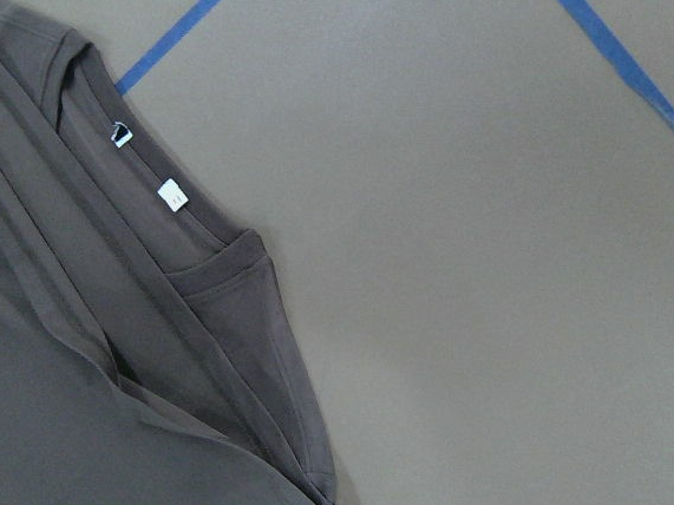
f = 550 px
**Does the gap between the lens and the spot at 608,398 exceed 16 centimeters? True or false?**
true

**If you measured straight from the spot at 608,398 to the spot at 309,260 with a ruler, what would you get? I need it in centimeters.**
17.9 centimeters

**What distance separates the spot at 516,74 from the spot at 519,13? I need it in centimeters.**
3.2 centimeters

**I'd like to know the distance between the spot at 457,375 and the spot at 489,473. I need it in centimeters.**
5.7 centimeters

